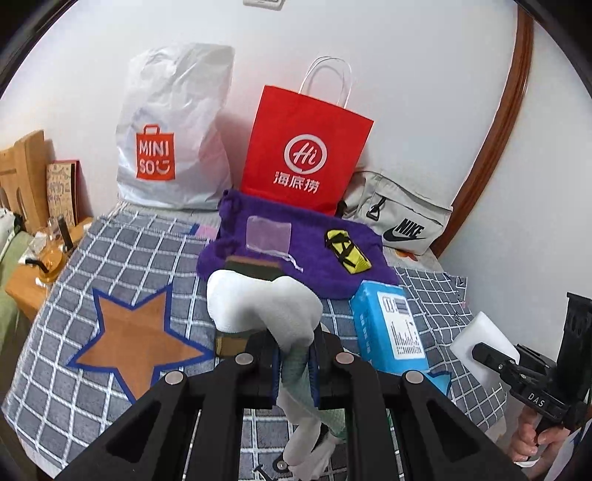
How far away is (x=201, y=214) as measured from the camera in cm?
43.0

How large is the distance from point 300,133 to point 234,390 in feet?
1.41

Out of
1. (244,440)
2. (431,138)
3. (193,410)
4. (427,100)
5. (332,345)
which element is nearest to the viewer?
(193,410)

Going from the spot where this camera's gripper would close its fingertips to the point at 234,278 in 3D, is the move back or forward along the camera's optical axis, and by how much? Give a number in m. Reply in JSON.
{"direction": "back", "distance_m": 0.036}

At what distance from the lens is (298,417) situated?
9.6cm

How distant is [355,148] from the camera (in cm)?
41.5

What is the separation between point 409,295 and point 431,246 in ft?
1.49

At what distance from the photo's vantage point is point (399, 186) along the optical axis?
490 millimetres

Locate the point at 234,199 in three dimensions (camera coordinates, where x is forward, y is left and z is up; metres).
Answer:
(0.436, 0.116, 0.115)

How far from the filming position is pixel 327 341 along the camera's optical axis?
0.09 metres

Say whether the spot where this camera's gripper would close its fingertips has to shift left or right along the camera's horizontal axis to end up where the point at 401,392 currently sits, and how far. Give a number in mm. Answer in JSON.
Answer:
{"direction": "right", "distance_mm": 38}

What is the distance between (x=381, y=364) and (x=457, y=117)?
713 millimetres

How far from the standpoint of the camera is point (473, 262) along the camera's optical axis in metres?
0.60

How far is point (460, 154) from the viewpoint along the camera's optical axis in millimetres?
540

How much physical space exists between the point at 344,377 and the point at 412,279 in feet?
1.67

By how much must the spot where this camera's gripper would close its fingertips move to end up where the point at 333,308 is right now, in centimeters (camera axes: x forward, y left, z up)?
(23.0, -6.7, -4.8)

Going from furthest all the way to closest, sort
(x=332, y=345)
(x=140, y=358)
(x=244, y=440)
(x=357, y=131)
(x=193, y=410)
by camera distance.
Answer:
(x=357, y=131), (x=140, y=358), (x=244, y=440), (x=332, y=345), (x=193, y=410)

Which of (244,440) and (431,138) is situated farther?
(431,138)

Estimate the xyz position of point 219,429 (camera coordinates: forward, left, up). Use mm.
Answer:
(45, 19, -45)

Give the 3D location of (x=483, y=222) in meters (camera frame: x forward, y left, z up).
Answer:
(0.560, -0.646, 0.116)

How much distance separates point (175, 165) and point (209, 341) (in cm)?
28.3

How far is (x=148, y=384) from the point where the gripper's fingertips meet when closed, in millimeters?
199

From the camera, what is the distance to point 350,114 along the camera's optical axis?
1.209 ft

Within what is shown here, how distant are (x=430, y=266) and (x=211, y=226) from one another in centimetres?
59.5

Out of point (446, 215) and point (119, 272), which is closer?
point (119, 272)

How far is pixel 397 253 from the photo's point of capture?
0.57m
